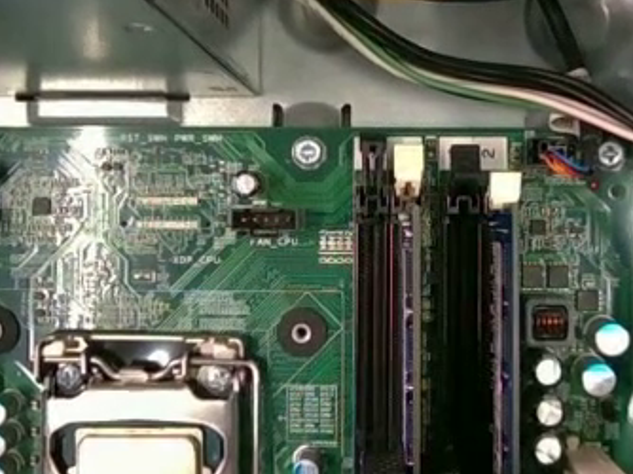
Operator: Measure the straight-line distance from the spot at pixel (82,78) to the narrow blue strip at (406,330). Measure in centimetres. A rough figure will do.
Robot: 9
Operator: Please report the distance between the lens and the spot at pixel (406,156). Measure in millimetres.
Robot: 165
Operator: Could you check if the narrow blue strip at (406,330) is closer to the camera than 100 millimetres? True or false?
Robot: false
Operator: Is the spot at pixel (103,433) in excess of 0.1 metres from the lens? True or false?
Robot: true
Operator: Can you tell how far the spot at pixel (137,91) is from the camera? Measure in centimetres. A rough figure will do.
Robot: 19
